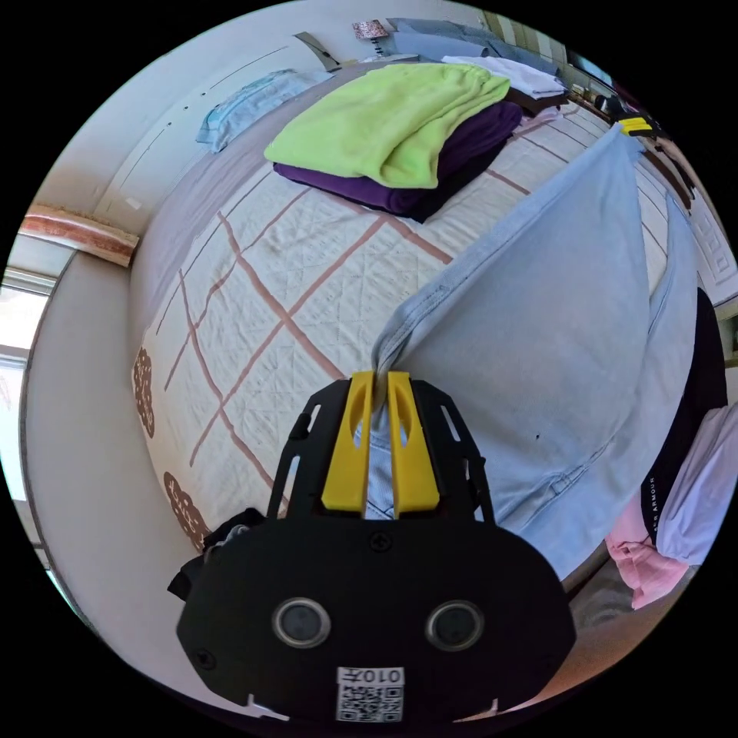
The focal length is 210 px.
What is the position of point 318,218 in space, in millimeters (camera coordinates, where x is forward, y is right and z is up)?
(279, -84, 251)

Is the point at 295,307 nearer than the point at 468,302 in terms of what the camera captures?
No

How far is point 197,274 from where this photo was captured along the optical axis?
38.5 cm

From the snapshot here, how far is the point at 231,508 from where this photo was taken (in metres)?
0.280

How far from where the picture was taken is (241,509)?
27.4 cm

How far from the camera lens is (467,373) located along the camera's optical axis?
20.5 cm

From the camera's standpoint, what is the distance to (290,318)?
27.5 cm

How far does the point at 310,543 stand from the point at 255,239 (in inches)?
18.32

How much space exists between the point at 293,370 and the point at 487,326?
9.26 inches

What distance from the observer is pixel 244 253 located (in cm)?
33.1

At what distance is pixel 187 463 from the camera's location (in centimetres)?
32.5

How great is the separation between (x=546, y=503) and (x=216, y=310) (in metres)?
0.580

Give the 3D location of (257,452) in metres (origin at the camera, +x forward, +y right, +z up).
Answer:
(0.275, -0.166, -0.110)

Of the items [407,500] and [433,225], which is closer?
[407,500]

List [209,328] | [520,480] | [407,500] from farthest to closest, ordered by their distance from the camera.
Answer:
[209,328] > [520,480] > [407,500]

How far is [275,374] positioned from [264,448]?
0.107 metres

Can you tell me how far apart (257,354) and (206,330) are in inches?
6.89

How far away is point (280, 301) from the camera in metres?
0.284

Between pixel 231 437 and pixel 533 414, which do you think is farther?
pixel 231 437

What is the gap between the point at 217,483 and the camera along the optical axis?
0.962 ft

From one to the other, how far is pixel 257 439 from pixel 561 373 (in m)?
0.393

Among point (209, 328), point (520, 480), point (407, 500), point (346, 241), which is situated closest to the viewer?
point (407, 500)

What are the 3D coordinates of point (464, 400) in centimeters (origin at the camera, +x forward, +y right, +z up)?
(20.4, 9.4, -2.4)
